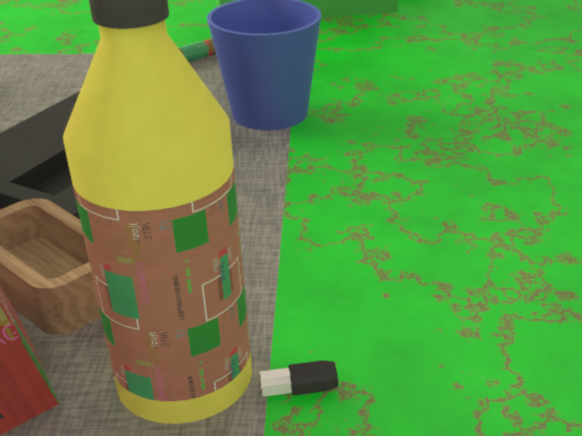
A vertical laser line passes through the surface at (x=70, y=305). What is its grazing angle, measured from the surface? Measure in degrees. 0 deg.
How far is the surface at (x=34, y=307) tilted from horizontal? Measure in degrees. 90 deg.
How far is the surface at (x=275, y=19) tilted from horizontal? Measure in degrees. 81 deg.
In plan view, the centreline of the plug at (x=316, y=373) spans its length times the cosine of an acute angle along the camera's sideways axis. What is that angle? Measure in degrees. 7 deg.
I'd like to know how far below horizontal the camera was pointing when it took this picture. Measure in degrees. 32 deg.
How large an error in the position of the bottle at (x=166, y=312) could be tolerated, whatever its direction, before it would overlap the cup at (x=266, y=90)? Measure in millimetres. 241 millimetres.
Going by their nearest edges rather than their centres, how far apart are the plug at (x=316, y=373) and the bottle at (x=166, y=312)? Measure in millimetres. 6 millimetres.
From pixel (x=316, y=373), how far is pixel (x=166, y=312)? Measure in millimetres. 89 millimetres.
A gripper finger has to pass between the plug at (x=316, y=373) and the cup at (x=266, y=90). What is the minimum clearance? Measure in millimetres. 287 millimetres.
